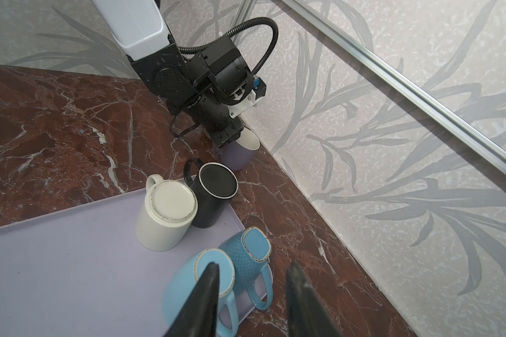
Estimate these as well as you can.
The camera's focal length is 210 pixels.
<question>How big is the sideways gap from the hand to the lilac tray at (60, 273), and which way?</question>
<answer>left: 24.5 centimetres</answer>
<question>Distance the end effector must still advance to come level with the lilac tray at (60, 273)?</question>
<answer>11.9 centimetres</answer>
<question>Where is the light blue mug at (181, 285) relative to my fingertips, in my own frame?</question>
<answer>left: 8.4 centimetres, down: 17.6 centimetres, forward: 10.7 centimetres</answer>
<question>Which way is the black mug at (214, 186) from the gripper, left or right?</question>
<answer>left</answer>
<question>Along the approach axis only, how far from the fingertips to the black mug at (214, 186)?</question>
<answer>25.1 centimetres</answer>
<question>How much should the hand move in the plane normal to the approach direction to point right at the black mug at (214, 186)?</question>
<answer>left: 5.9 centimetres, down: 13.7 centimetres</answer>
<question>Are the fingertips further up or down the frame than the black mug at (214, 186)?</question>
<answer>down</answer>
